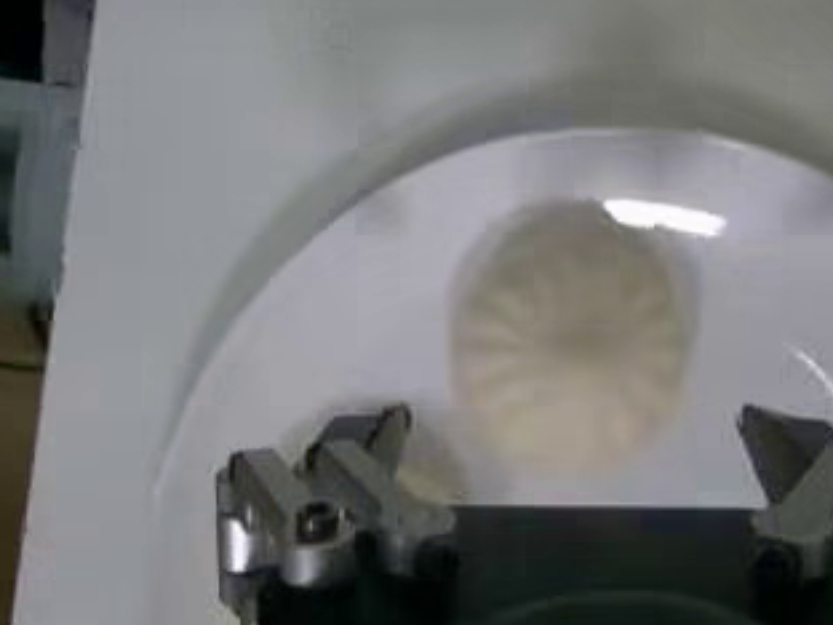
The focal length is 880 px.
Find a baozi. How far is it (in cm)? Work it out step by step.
Location: (575, 335)
Endpoints: (572, 201), (572, 474)
Size in the image = 474 - 201 = 273 px
Real size: about 9.7 cm
Depth = focal length * real size / size in the image = 880 * 9.7 / 273 = 31.3 cm
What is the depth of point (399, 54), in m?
0.33
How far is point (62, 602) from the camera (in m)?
0.31
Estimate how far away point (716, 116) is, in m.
0.33
